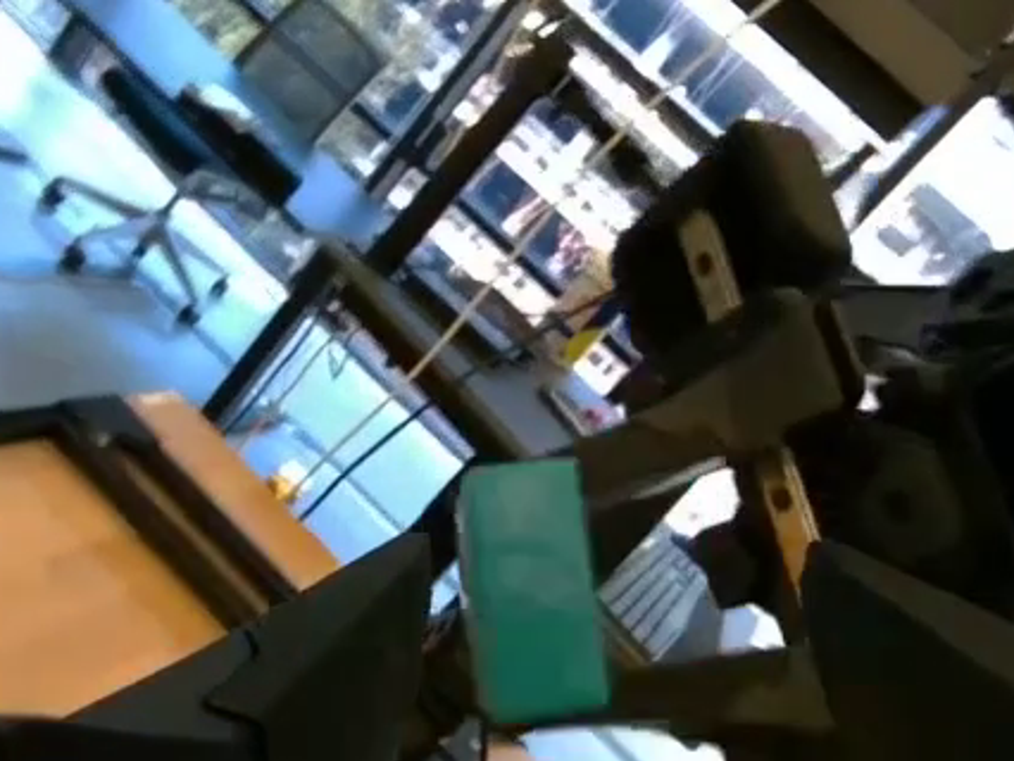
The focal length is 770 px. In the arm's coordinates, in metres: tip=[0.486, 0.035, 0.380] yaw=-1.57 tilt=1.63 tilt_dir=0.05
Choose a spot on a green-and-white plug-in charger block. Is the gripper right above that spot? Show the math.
Green-and-white plug-in charger block: pixel (527, 560)
Where the gripper would land: (596, 587)
Gap right in the image ≈ -0.011 m
Gap up in the image ≈ 0.000 m
Image right, in the arm's axes = (cos(yaw), sin(yaw)) = (cos(-1.57), sin(-1.57)) = (0.001, -1.000)
Image up, in the arm's axes = (-sin(yaw), cos(yaw)) = (1.000, 0.001)
Move = gap right * image right + gap up * image up = -0.011 * (0.001, -1.000) + 0.000 * (1.000, 0.001) = (0.000, 0.011) m
Target = tip + move = (0.486, 0.035) + (0.000, 0.011) = (0.486, 0.046) m
Distance to move = sqrt(0.000^2 + 0.011^2) = 0.011 m
Lined up (within 0.02 m)? 0.011 < 0.02, so yes
